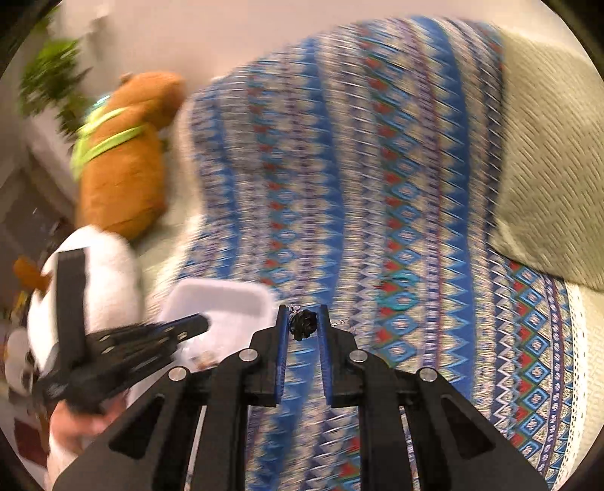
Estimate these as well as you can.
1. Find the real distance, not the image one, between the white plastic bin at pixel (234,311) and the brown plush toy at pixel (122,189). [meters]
0.325m.
